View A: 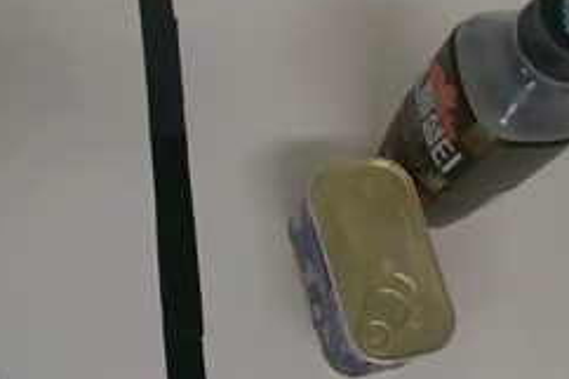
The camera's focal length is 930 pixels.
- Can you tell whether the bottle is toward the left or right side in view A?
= right
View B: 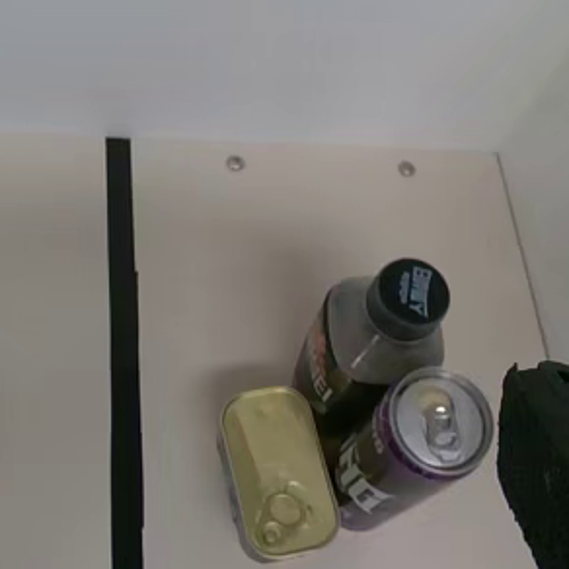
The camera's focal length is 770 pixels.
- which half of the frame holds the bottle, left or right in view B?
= right
